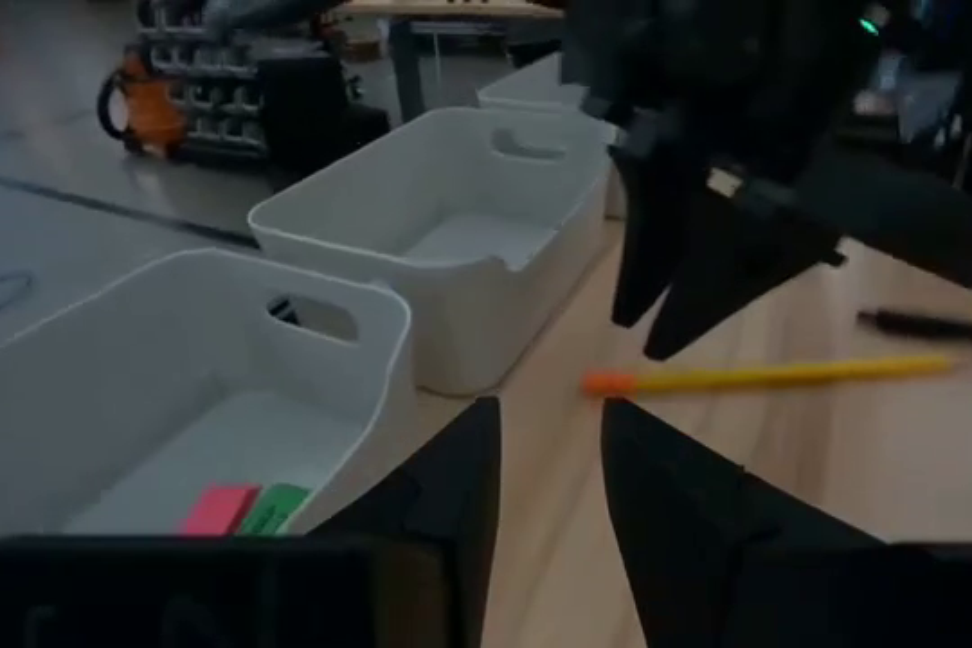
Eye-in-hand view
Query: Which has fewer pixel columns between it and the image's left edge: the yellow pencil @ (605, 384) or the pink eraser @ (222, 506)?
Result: the pink eraser
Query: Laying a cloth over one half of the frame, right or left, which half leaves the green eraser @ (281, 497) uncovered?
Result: right
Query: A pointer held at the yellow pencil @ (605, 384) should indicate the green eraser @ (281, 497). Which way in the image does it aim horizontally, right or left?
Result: left
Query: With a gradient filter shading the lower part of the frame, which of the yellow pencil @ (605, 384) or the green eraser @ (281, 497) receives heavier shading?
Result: the green eraser
